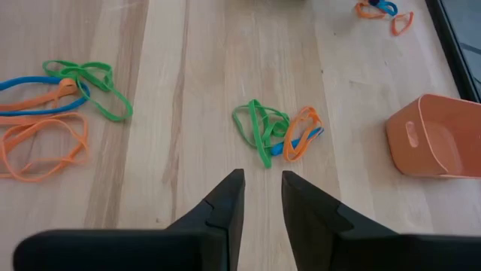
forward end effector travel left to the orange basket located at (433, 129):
0.256 metres.
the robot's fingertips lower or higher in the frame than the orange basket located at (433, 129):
Lower.
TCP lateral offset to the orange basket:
0.284 metres right.
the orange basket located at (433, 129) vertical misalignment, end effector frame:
0.064 metres down.
